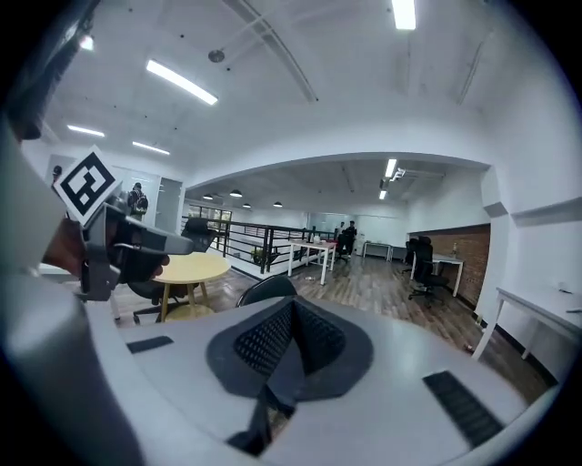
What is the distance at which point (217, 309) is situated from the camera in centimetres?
136.0
